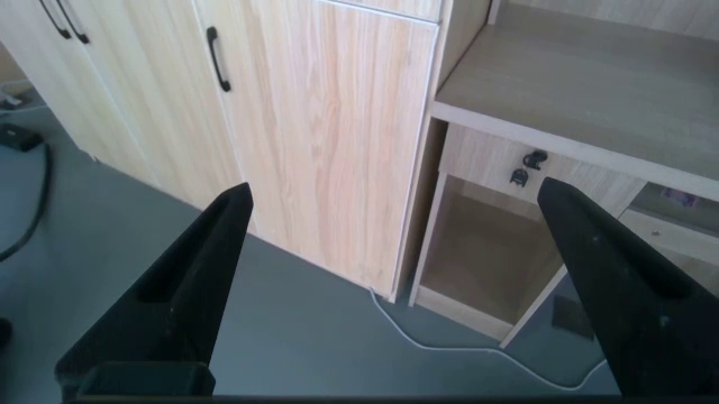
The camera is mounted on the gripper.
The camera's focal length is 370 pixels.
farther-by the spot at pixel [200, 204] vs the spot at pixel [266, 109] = 21.1 inches
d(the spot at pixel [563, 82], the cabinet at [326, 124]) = 16.0 inches
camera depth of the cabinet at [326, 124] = 27.5 inches
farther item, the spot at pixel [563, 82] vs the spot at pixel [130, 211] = The spot at pixel [130, 211]
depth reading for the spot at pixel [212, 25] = 26.3 inches
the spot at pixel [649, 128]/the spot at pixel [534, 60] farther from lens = The spot at pixel [534, 60]
